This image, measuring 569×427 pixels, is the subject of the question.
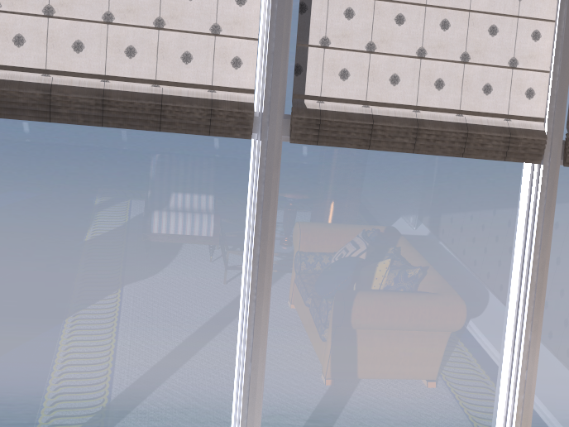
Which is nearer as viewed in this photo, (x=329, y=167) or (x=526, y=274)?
(x=526, y=274)

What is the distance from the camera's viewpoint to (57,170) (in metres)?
24.9

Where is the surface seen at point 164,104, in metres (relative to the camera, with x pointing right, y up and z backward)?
(-0.57, 0.51, -3.48)

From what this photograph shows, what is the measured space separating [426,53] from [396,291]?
23236 mm

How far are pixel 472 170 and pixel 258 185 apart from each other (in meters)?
25.2

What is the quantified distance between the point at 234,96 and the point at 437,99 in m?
1.04

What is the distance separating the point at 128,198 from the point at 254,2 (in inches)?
879

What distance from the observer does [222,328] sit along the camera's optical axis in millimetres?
25070

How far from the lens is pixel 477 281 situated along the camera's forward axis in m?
26.7

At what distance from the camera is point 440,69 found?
3.78m

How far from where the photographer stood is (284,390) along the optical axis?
25.1m

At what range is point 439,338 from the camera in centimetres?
2619

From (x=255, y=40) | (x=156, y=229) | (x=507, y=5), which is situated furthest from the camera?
(x=156, y=229)

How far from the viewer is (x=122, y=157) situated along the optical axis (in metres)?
25.7

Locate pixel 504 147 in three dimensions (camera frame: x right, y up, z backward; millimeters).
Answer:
(1135, 338, -3829)

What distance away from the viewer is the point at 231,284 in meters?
25.5

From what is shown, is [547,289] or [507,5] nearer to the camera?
[507,5]

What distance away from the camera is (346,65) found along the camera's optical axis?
3.68 meters

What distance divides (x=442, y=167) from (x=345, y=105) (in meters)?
24.7

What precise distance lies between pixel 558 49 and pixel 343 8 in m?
1.16

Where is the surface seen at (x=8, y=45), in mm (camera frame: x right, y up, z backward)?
(-1260, 763, -3381)

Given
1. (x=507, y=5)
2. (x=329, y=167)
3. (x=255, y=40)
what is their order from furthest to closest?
(x=329, y=167)
(x=507, y=5)
(x=255, y=40)
